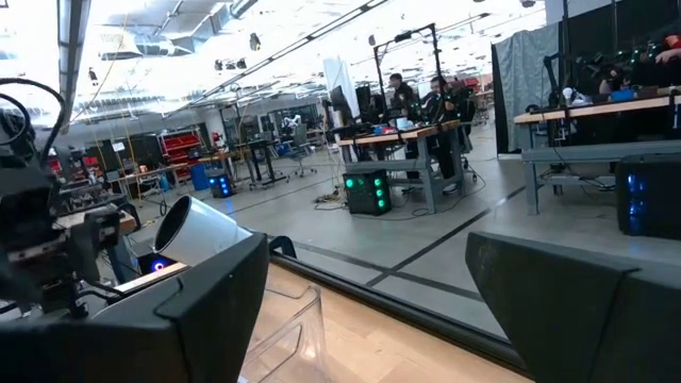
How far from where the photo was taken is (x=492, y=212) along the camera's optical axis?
3.142 meters

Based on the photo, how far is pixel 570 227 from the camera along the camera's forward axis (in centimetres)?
253.2

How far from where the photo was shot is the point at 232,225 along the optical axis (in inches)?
24.11

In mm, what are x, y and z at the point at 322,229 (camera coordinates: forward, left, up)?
(3670, 171, -417)

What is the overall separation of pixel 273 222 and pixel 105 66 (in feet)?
10.676

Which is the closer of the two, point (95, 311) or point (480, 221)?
point (95, 311)

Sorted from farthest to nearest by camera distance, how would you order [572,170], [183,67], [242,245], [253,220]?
[183,67]
[253,220]
[572,170]
[242,245]

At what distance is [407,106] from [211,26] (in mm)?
3504

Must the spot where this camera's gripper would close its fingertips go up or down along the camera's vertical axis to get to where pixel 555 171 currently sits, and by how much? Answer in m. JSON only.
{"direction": "up", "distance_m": 0.176}

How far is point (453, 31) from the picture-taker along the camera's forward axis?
500.1cm

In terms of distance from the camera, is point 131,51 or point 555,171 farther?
point 131,51

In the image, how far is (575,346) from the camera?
0.217 ft

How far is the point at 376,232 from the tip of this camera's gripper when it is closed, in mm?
3183

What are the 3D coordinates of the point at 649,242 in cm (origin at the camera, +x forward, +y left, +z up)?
(211.6, -191.8, -32.3)

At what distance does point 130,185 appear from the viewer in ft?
16.779

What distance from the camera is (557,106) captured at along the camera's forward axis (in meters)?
2.611

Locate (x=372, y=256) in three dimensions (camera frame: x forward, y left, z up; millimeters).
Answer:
(2744, -268, -531)

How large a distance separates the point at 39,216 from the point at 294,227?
3532mm

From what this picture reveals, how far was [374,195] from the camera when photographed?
371.0cm

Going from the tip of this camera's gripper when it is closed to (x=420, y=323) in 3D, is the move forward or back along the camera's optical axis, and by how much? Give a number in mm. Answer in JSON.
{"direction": "forward", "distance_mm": 315}

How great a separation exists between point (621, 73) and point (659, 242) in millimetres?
1232

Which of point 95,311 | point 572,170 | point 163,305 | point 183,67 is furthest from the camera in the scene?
point 183,67

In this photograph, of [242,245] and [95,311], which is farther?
[95,311]

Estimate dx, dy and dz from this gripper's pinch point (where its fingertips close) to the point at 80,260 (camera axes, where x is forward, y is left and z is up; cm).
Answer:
(27.5, 30.1, -6.0)

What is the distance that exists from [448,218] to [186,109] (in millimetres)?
4336

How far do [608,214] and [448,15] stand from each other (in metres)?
3.656

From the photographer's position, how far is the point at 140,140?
5104 millimetres
